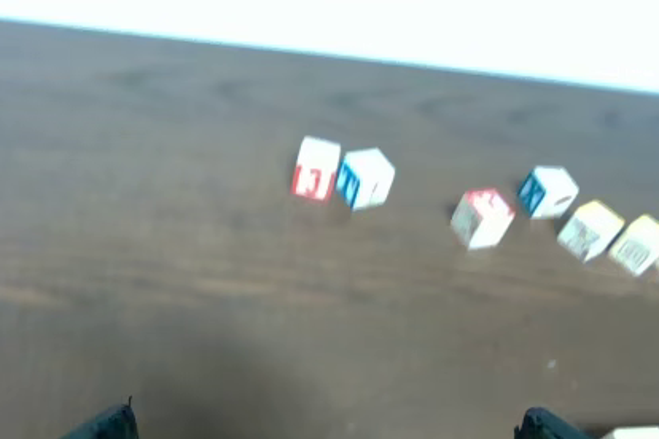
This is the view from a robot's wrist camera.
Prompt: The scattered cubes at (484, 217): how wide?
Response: Approx. 44 millimeters

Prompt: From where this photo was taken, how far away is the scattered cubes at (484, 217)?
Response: Approx. 374 millimeters

